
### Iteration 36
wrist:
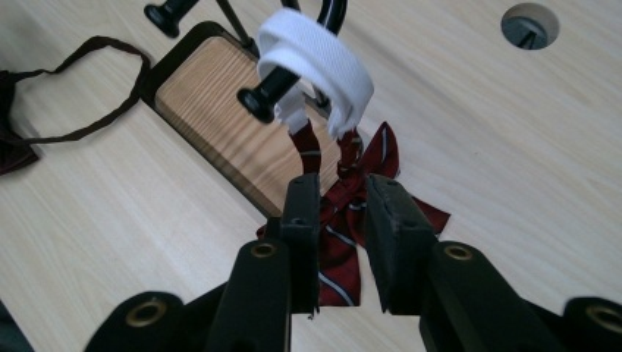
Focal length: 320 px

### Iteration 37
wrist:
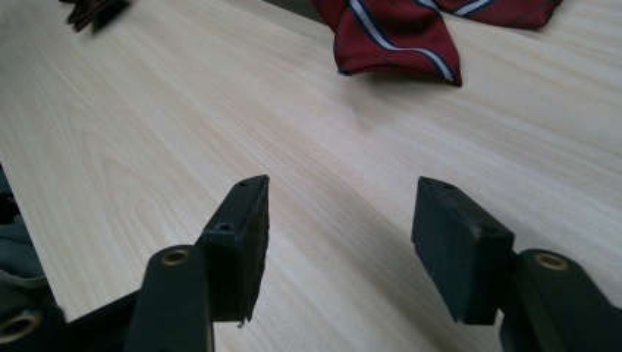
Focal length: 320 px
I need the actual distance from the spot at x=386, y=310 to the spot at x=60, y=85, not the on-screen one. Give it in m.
Straight-line distance, the spot at x=386, y=310 to the spot at x=60, y=85: 0.320 meters.

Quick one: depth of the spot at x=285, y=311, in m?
The depth at the spot at x=285, y=311 is 0.141 meters.

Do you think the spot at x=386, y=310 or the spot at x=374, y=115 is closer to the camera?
Depth-wise, of the spot at x=386, y=310 and the spot at x=374, y=115, the nearer is the spot at x=386, y=310.

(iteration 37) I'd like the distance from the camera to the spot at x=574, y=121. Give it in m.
The spot at x=574, y=121 has a depth from the camera of 0.132 meters.

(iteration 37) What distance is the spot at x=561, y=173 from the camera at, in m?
The camera is separated from the spot at x=561, y=173 by 0.126 meters.

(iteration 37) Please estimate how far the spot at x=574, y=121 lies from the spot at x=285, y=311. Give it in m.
distance from the spot at x=574, y=121 to the spot at x=285, y=311 is roughly 0.147 meters

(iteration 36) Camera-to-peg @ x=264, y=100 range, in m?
The depth of the peg @ x=264, y=100 is 0.095 meters.

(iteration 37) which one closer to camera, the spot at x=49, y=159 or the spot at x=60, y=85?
Of the spot at x=49, y=159 and the spot at x=60, y=85, the camera is closer to the spot at x=49, y=159.

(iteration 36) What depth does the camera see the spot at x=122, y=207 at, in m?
The z-distance from the camera to the spot at x=122, y=207 is 0.300 meters.

